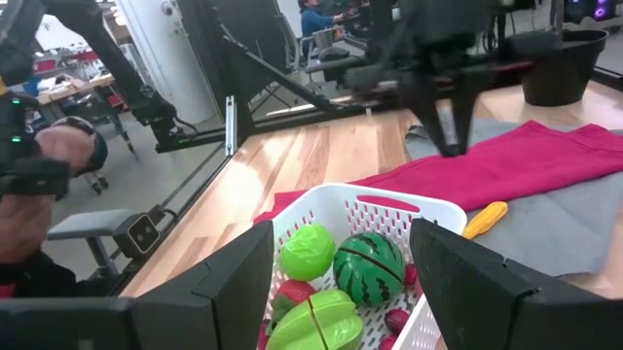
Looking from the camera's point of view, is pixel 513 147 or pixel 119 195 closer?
pixel 513 147

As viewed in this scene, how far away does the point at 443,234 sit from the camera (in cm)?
9.0

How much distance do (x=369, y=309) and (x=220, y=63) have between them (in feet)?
2.100

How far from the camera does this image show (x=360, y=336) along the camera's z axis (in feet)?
0.762

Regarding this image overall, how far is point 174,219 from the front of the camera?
1.680 feet

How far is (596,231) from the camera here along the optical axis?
286 mm

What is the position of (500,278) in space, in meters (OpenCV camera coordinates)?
(0.039, 0.021, 0.065)

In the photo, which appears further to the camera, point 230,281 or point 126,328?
point 230,281

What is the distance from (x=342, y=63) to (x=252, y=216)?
0.736 m

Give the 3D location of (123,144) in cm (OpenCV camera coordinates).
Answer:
(-228.4, -39.4, 378.5)

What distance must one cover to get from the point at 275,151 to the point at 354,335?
48.3cm

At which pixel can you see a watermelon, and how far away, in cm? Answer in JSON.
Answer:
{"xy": [368, 267], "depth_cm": 25.3}

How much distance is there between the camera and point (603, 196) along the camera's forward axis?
0.318 m

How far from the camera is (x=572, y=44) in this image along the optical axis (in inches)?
19.43

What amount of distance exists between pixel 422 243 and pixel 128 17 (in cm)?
420.1

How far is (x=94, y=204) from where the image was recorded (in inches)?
111.14

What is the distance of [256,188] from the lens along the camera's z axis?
543 mm

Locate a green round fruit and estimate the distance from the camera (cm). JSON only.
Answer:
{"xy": [307, 250], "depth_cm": 26.5}

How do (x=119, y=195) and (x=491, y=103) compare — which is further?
(x=119, y=195)
